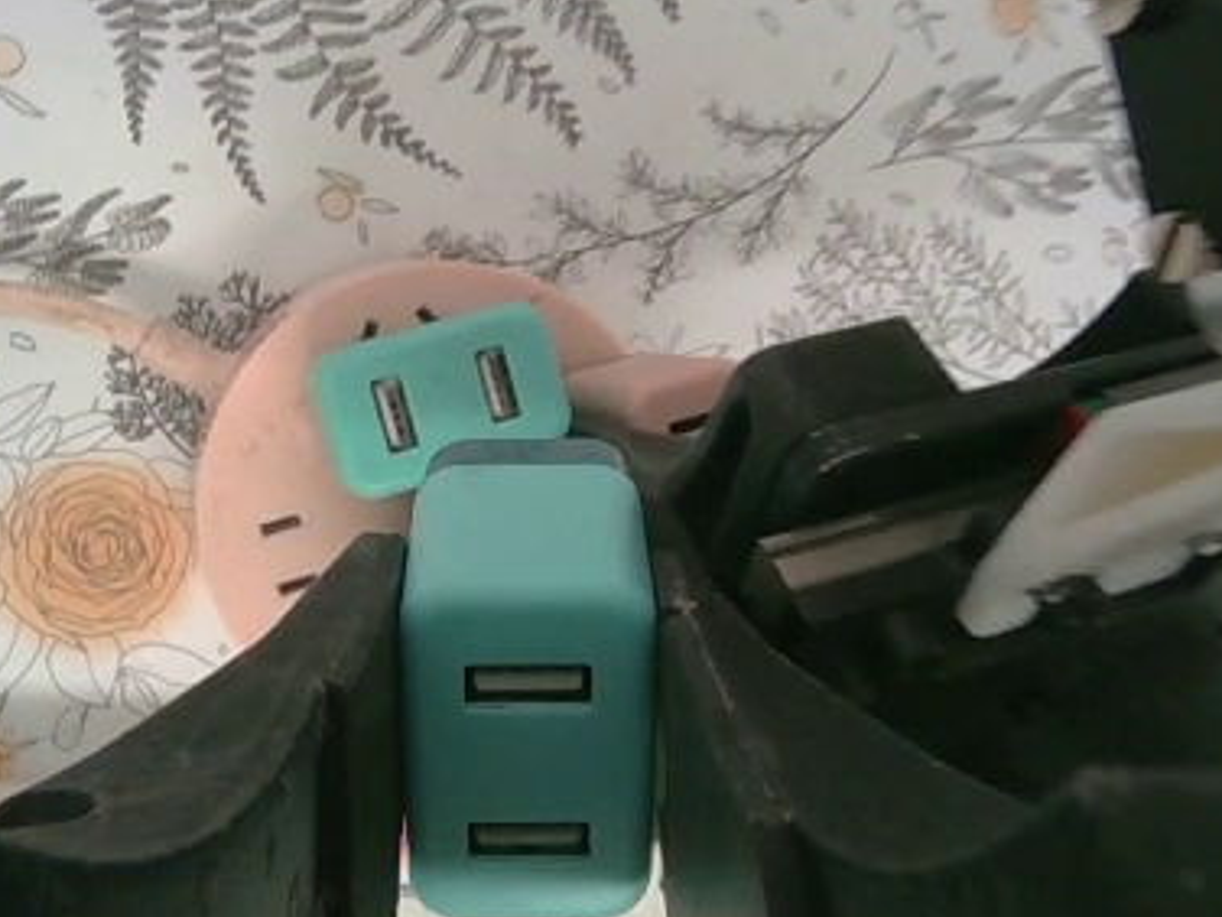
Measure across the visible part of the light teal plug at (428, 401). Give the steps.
Physical span ≈ 4.1 cm
Edges: (327, 435), (558, 358)
Span in the image = √((558 − 327)² + (435 − 358)²) = 243 px
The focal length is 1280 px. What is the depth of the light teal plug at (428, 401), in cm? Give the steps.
Depth = focal length × physical span / span in the image = 1280 × 4.1 / 243 = 21.6 cm
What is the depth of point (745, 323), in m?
0.307
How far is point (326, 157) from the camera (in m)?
0.277
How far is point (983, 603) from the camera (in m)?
0.127
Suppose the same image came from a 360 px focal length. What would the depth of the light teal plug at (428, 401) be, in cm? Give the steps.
Depth = focal length × physical span / span in the image = 360 × 4.1 / 243 = 6.1 cm
